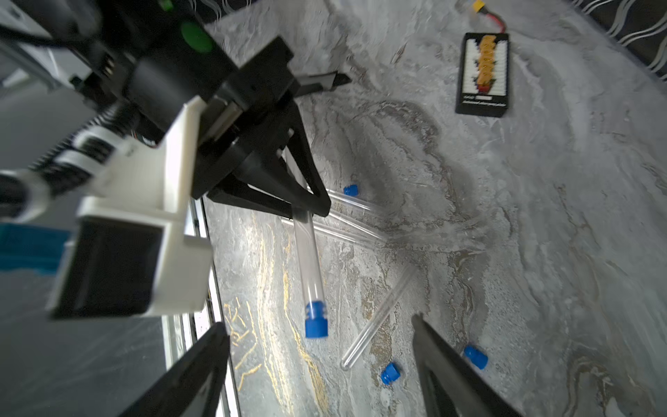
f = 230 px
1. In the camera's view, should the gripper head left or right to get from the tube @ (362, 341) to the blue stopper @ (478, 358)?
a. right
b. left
a. right
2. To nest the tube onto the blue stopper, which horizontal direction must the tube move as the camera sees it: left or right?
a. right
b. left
a. right
